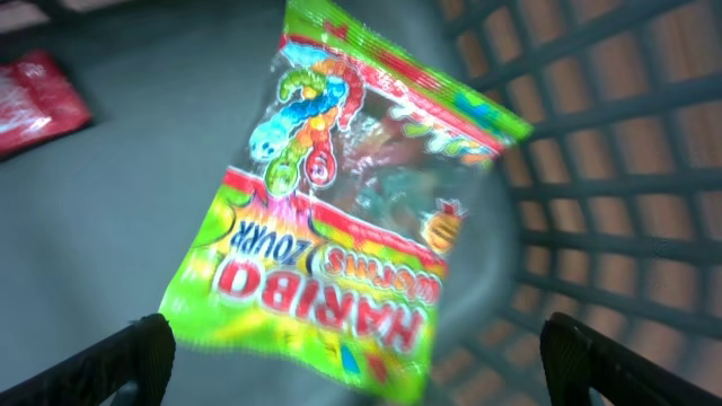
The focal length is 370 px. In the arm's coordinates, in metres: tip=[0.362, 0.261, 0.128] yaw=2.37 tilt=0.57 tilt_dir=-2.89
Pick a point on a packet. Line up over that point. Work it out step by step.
Packet: at (307, 282)
Spot straight below the gripper: (301, 276)
Error right in the picture ≈ 0.003 m
Error up in the picture ≈ -0.003 m
Picture right, in the arm's axes = (cos(yaw), sin(yaw)) = (cos(2.37), sin(2.37)) = (-0.717, 0.697)
Picture up, in the arm's axes = (-sin(yaw), cos(yaw)) = (-0.697, -0.717)
Move = error right × picture right + error up × picture up = 0.003 × (-0.717, 0.697) + (-0.003) × (-0.697, -0.717) = (0.000, 0.004) m
New position = tip + move = (0.362, 0.261) + (0.000, 0.004) = (0.362, 0.265) m
Distance to move = √(0.000² + 0.004²) = 0.004 m
Lined up already (within 0.02 m)? 0.004 < 0.02, so yes
